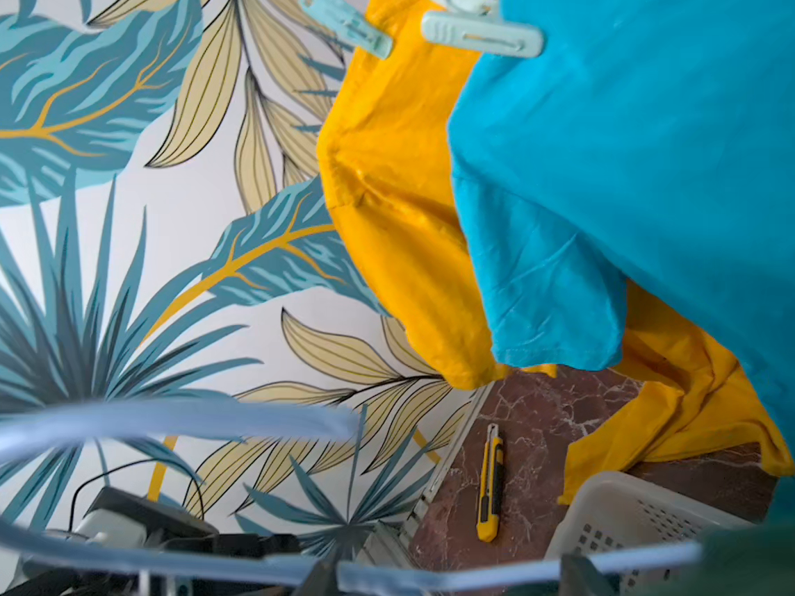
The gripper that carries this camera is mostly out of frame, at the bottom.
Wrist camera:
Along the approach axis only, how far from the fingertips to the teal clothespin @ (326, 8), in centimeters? 25.7 centimeters along the approach axis.
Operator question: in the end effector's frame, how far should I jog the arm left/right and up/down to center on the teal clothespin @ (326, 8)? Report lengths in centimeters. It's 7.3 centimeters to the left and 11.4 centimeters up.
